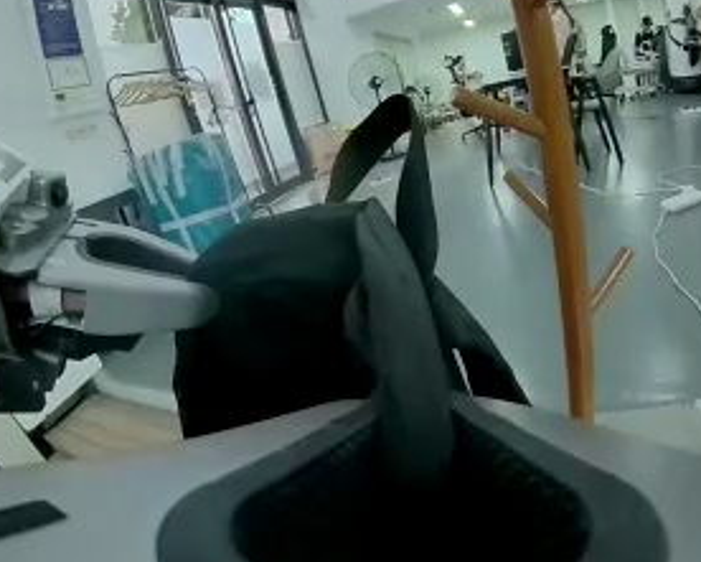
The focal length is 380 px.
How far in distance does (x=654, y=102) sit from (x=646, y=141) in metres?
1.928

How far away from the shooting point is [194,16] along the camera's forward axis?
3191 millimetres

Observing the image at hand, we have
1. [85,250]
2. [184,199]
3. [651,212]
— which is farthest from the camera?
[184,199]

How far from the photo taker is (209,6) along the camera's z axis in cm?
335.5

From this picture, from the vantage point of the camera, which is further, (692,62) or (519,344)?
(692,62)

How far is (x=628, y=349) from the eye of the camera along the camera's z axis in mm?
920

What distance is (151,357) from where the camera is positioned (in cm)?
188.8

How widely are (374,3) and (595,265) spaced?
17.114 ft

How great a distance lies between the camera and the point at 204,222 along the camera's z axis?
6.895 feet

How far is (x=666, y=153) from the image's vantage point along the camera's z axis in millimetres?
1962

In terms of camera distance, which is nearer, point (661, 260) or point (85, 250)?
point (85, 250)

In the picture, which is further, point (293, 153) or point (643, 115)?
point (293, 153)

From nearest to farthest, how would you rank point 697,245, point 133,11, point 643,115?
point 697,245 < point 133,11 < point 643,115

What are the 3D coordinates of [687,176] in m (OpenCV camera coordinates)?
(1.900, -0.527, 1.603)

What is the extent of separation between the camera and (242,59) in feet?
12.457

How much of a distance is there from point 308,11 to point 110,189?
4028 millimetres

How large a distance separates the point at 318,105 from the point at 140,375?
4553mm

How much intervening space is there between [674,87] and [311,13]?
17.106ft

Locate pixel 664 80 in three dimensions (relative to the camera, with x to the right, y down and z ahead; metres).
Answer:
(4.149, -2.569, 3.560)

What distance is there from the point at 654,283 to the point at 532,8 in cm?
127.3

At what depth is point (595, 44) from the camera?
4.120m

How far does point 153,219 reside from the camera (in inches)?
83.40

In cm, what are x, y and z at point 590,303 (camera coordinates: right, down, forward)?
(24.9, 3.2, 35.6)
